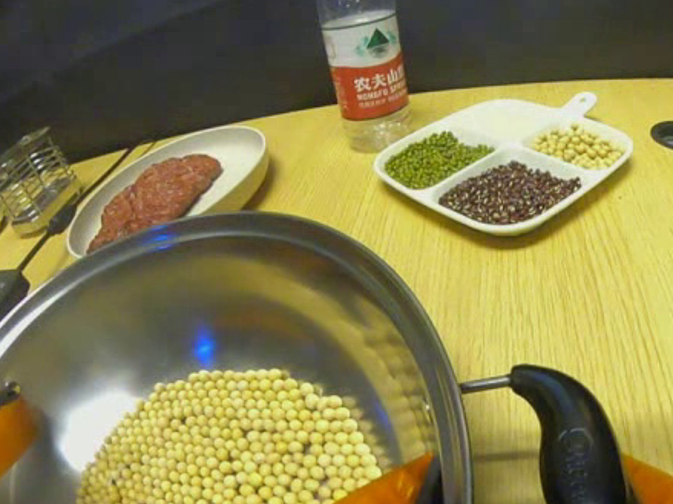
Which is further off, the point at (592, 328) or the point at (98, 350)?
The point at (98, 350).
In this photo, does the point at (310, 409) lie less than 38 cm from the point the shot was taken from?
Yes.
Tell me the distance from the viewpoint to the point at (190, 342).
26.1 cm.
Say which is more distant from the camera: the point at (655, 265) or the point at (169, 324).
The point at (169, 324).
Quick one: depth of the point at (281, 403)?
22.3 cm.
